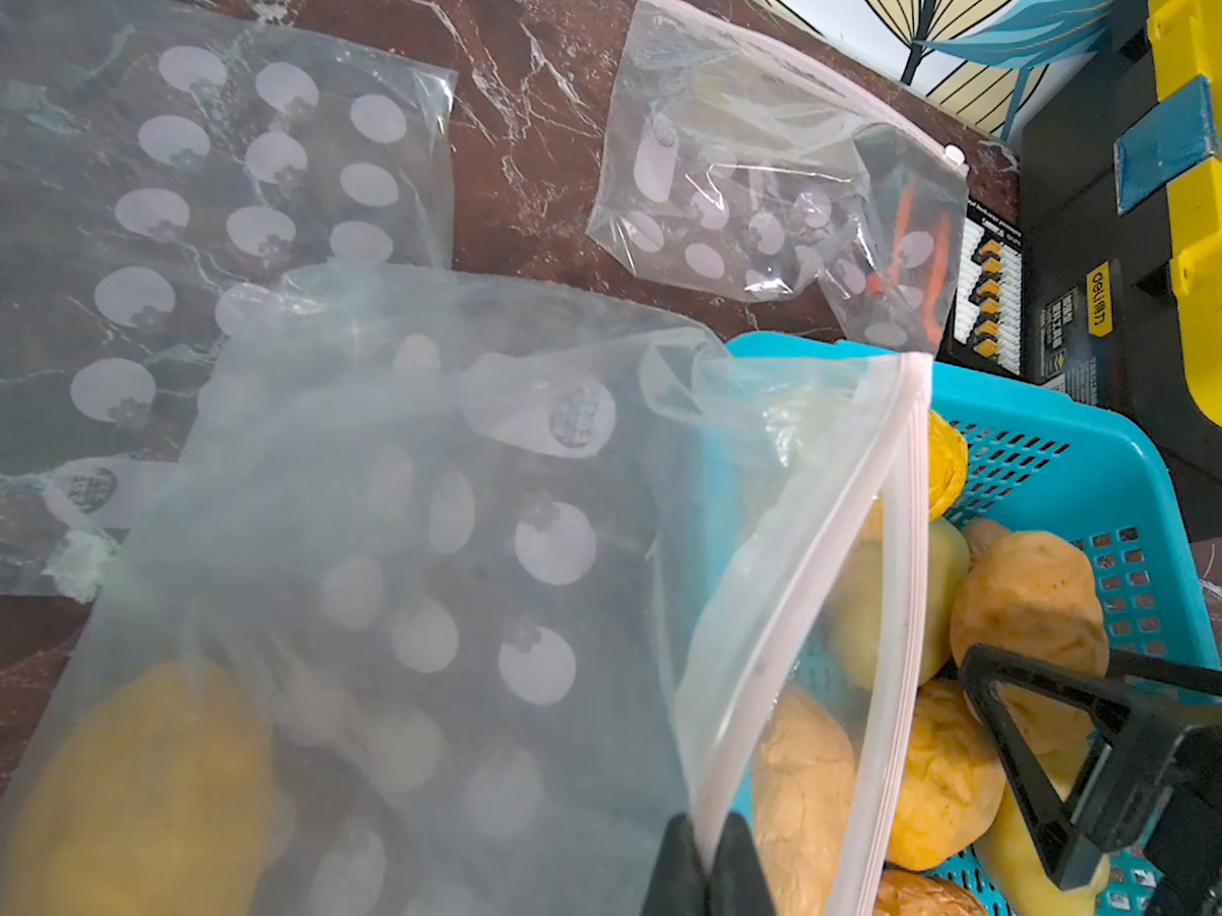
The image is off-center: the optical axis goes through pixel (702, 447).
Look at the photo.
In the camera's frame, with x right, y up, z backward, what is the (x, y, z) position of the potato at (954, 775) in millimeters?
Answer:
[107, -130, -293]
